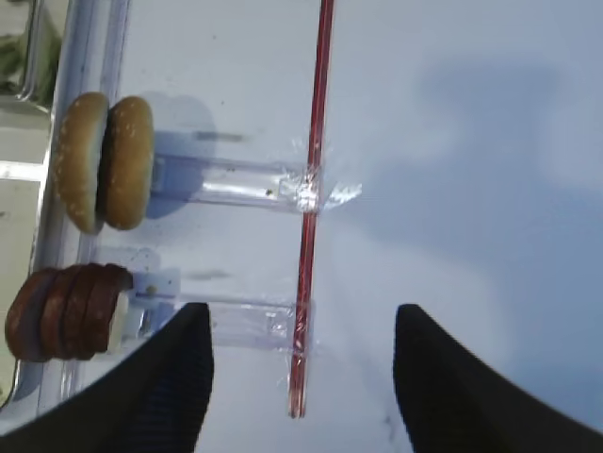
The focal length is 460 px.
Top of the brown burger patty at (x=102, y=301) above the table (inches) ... 2.3
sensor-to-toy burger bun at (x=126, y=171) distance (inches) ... 10.9
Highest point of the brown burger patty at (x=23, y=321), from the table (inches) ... 3.0
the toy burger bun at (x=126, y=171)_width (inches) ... 1.1
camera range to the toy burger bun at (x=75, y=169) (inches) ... 10.4
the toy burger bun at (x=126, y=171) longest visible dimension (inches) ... 3.4
